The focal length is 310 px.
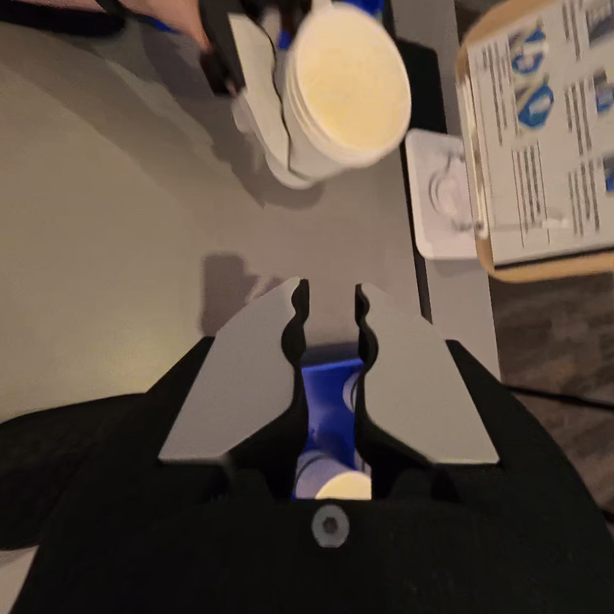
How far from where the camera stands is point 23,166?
35.7 cm

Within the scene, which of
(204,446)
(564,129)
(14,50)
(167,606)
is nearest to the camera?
(167,606)

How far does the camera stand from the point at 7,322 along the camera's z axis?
0.345 metres

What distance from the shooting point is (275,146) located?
0.240 meters

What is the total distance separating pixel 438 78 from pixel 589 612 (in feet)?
2.425

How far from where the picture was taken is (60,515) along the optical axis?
5.6cm

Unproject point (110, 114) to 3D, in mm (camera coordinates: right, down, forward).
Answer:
(-223, -223, 386)

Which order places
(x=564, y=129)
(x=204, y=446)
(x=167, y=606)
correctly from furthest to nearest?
(x=564, y=129) → (x=204, y=446) → (x=167, y=606)

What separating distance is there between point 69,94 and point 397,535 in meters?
0.506

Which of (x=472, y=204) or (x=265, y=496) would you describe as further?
(x=472, y=204)

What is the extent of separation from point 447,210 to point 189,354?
57.1 cm

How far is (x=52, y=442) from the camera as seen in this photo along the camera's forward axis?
13.16 inches

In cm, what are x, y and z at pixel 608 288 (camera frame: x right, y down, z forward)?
(212.1, -12.9, 199.8)

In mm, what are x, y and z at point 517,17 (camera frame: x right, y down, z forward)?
(256, -347, 356)

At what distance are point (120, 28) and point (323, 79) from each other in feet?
1.126

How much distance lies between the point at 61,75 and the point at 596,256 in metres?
0.627

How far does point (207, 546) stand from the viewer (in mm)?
47

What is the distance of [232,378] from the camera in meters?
0.081

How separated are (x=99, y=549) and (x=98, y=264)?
388 mm

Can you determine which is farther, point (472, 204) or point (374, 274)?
point (374, 274)

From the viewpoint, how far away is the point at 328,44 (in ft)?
0.680

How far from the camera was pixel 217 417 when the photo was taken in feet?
0.234

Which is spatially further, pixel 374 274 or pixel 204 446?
pixel 374 274
